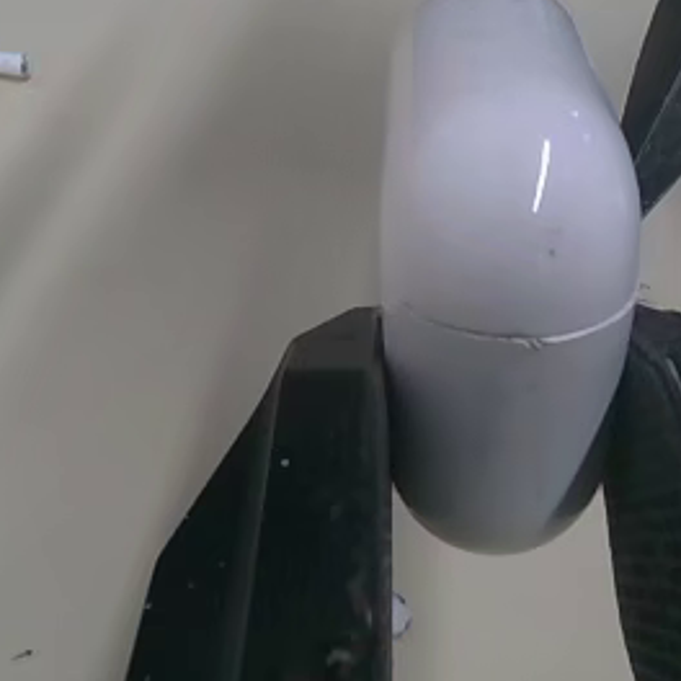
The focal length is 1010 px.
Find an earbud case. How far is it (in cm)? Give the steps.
Pixel: (501, 156)
Opposite edges: (380, 265), (638, 265)
Apparent size = 638 − 380 = 258 px
Actual size ≈ 2.0 cm
Depth = focal length × actual size ÷ apparent size = 1010 × 2.0 ÷ 258 = 7.8 cm
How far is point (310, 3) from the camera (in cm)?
32.2
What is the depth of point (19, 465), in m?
0.17
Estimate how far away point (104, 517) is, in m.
0.16
